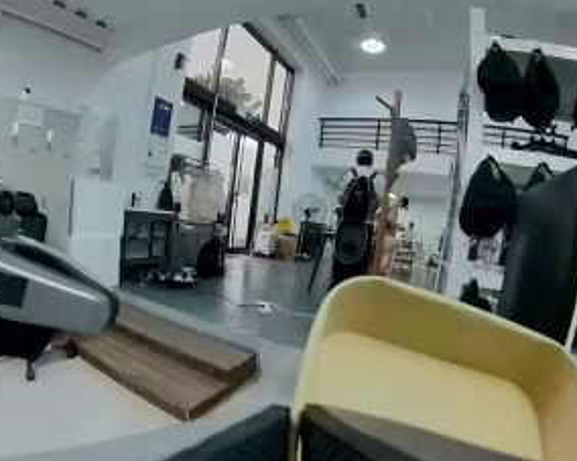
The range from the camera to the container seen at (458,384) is 14 cm.
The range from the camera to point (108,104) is 288 cm.
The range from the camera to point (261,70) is 570 cm.
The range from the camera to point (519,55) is 86 cm.
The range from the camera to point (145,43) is 264 cm.
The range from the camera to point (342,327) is 15 cm.
